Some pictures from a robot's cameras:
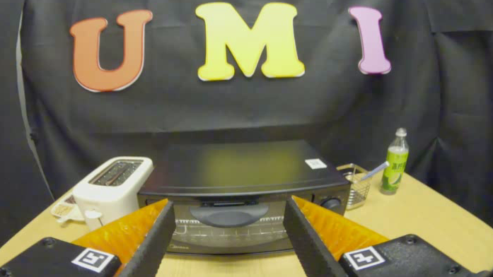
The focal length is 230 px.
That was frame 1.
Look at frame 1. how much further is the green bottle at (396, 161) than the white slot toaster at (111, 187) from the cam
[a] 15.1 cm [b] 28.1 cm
[a] 15.1 cm
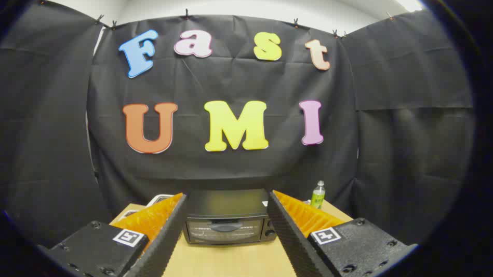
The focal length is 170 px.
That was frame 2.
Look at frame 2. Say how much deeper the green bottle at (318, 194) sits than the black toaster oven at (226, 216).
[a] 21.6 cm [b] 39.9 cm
[a] 21.6 cm
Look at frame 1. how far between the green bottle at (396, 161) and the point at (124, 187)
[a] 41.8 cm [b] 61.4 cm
[b] 61.4 cm
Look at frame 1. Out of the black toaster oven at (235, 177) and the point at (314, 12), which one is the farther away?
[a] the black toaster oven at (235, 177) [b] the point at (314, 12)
[b] the point at (314, 12)
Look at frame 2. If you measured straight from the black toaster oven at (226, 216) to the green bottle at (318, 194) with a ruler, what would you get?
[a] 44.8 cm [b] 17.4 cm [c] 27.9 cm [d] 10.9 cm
[a] 44.8 cm
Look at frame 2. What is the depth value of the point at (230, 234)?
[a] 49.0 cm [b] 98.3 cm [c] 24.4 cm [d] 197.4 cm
[a] 49.0 cm
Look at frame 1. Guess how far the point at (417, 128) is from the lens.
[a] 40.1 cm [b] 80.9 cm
[b] 80.9 cm
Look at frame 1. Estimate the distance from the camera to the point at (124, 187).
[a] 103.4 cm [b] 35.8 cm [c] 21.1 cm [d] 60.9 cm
[b] 35.8 cm
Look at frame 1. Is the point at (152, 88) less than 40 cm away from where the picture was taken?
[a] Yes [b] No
[b] No
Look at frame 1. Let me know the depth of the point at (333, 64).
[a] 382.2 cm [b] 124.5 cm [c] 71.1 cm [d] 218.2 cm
[c] 71.1 cm
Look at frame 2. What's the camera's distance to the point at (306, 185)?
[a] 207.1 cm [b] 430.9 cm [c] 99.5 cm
[c] 99.5 cm
